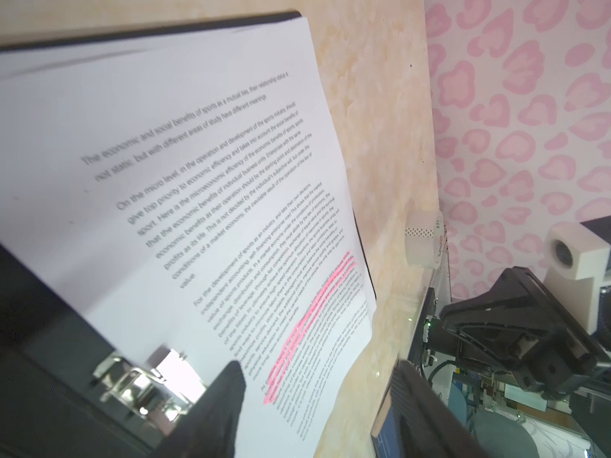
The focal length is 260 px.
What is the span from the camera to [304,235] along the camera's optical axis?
216mm

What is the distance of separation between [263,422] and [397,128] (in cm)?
38.0

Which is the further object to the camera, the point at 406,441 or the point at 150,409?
the point at 150,409

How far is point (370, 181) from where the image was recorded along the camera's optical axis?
1.047 feet

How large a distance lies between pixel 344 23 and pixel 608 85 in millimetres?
546

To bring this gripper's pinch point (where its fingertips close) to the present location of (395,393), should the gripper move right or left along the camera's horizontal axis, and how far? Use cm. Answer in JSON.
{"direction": "right", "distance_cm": 2.8}

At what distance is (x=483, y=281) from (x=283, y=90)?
85.3 centimetres

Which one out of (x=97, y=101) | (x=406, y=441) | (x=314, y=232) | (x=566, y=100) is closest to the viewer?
(x=406, y=441)

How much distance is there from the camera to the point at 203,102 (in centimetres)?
14.3

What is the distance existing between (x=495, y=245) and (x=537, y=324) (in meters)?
0.595

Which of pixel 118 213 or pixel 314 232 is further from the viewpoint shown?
pixel 314 232

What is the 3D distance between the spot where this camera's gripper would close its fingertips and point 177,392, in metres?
0.084

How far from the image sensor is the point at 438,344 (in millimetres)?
508

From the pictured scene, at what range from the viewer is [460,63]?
0.532 metres

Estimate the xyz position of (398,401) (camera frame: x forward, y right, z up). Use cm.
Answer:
(8.6, 3.2, -5.5)

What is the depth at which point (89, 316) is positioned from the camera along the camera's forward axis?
10.7 centimetres

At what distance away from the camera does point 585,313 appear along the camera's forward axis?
0.195 metres

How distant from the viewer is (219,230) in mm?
152

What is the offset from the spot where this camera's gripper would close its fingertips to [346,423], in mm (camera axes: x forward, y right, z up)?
(200, 44, -158)

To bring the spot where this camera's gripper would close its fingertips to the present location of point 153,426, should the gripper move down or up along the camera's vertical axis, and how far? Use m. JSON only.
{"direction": "down", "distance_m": 0.039}

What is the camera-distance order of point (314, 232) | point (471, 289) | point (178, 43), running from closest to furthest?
point (178, 43), point (314, 232), point (471, 289)

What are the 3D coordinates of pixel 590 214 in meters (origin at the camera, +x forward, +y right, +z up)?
(0.547, 0.644, 0.031)

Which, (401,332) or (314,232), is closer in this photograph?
(314,232)

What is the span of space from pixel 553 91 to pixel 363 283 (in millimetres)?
553

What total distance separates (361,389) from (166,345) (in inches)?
10.82

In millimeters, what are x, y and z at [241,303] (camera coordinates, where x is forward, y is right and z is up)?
(166, -40, -44)

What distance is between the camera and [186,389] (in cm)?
13.8
